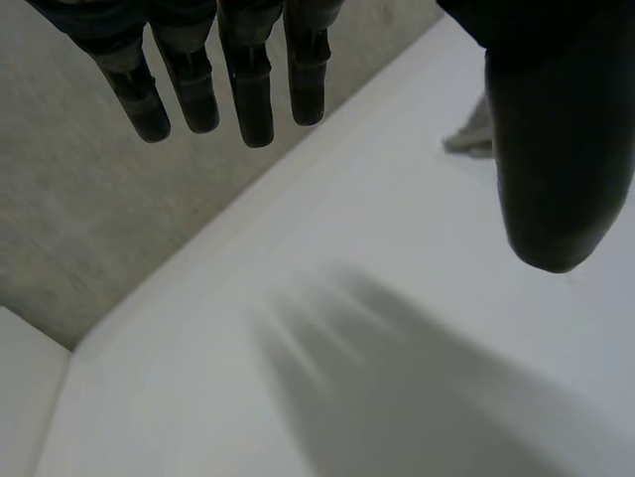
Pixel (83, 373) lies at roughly 490 millimetres from the camera.
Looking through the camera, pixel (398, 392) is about 189 millimetres away.
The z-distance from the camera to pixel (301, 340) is 263 millimetres.
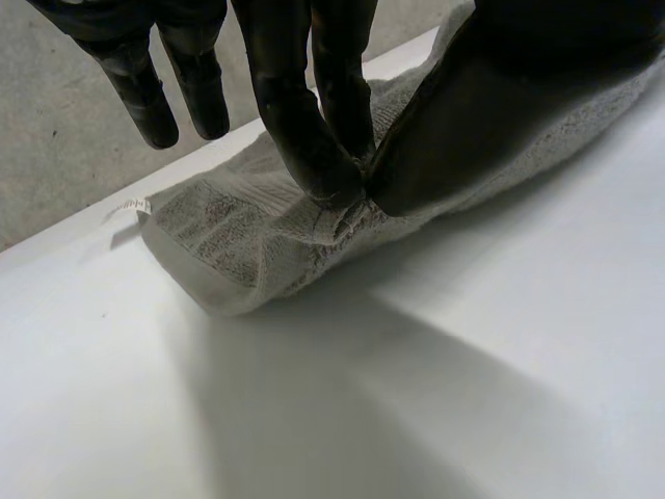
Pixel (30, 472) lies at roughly 163 millimetres from the camera.
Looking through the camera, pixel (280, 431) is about 142 millimetres away.
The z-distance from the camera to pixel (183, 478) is 139 millimetres.
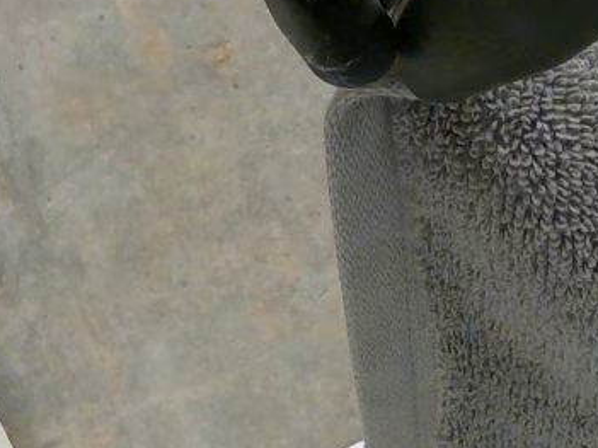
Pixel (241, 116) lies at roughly 655 millimetres from the camera.
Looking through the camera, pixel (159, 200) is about 653 millimetres away.
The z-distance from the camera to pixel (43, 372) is 655 millimetres.
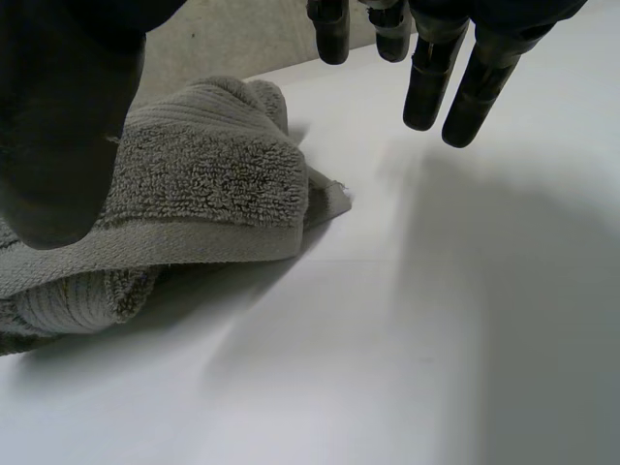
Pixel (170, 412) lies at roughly 223 millimetres from the camera.
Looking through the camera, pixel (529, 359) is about 179 millimetres away.
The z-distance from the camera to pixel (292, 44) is 671 millimetres.
